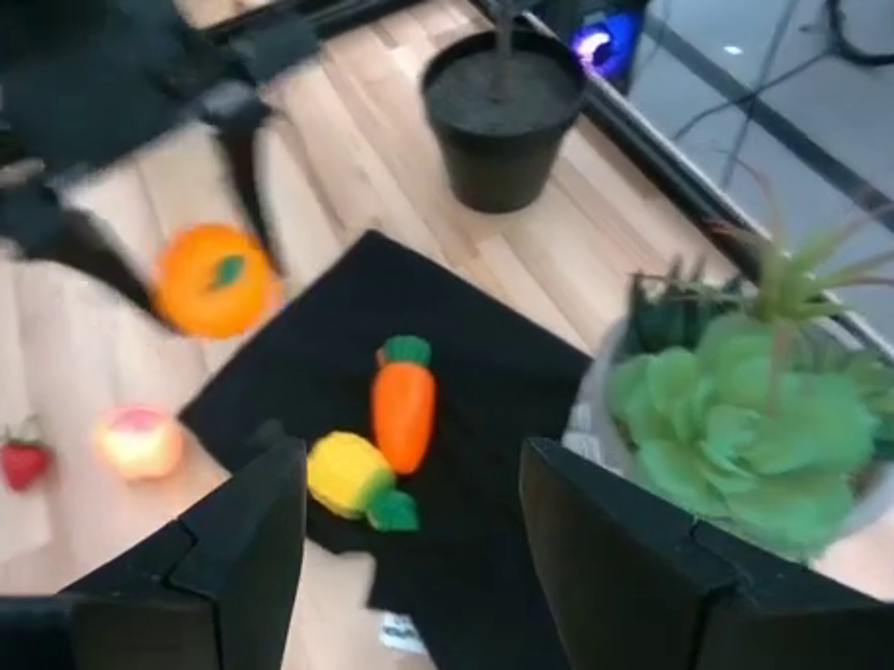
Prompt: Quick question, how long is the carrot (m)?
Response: 0.093 m

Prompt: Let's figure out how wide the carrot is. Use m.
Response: 0.041 m

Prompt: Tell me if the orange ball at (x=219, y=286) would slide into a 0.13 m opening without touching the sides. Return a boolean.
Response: True

